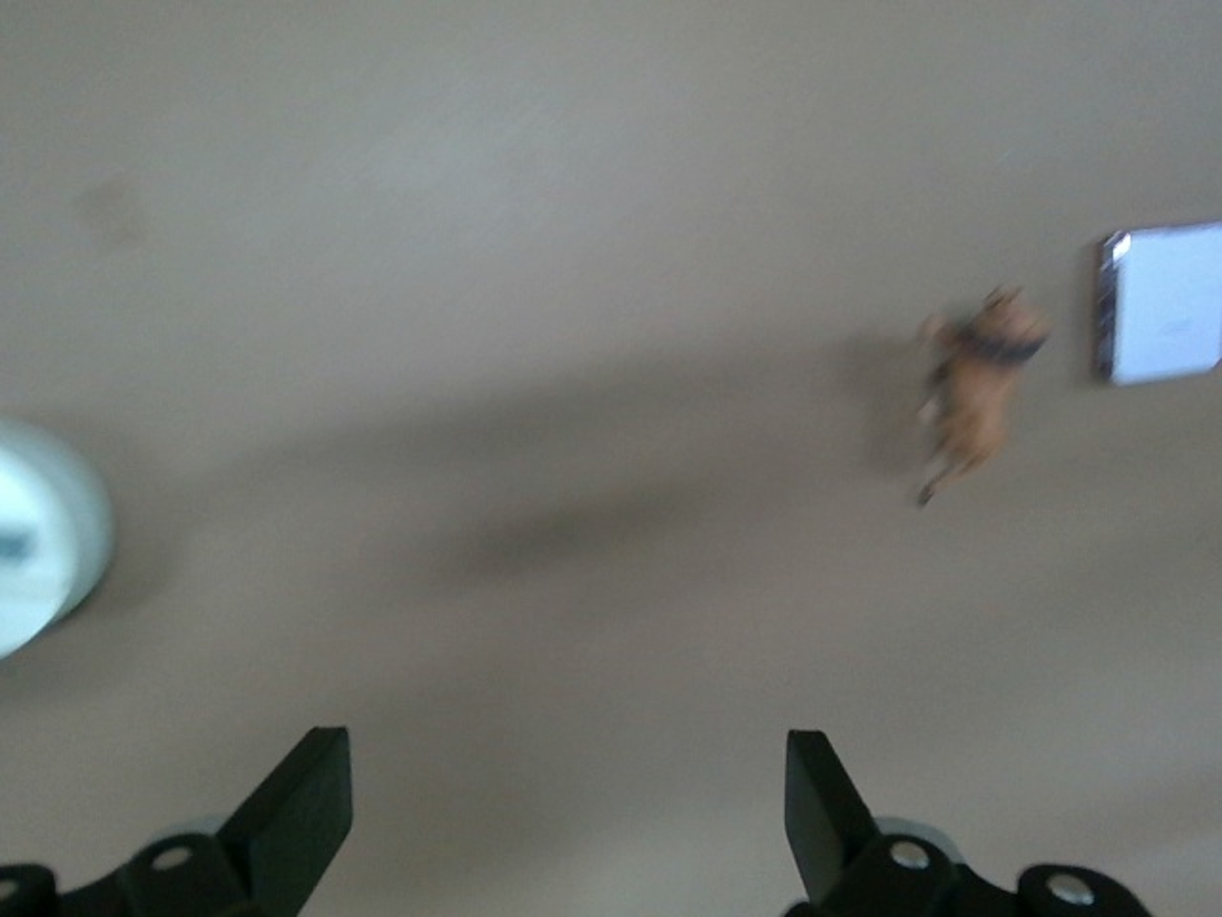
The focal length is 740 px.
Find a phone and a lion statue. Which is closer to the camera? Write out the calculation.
Phone: at (1165, 306), depth ≈ 44.2 cm
Lion statue: at (980, 383), depth ≈ 40.1 cm
Depths: 40.1 < 44.2
Closer to the camera: lion statue
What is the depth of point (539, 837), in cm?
48.3
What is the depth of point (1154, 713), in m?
0.526
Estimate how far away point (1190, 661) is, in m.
0.518
